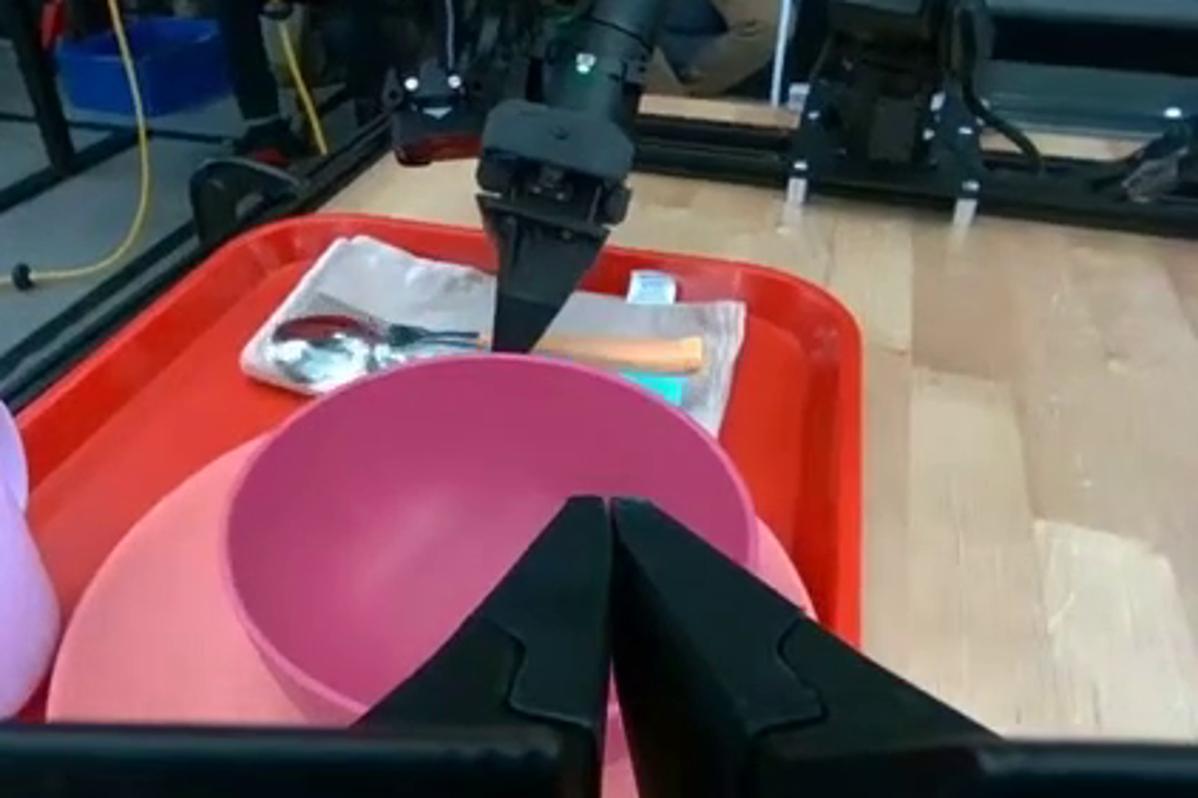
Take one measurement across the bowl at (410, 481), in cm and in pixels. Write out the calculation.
Actual size ≈ 14.8 cm
Edge pixels: (234, 597), (691, 423)
Size in the image = √((691 - 234)² + (597 - 423)²) = 489 px
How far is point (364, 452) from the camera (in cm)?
30.9
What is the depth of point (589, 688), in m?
0.063
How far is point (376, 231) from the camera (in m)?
0.558
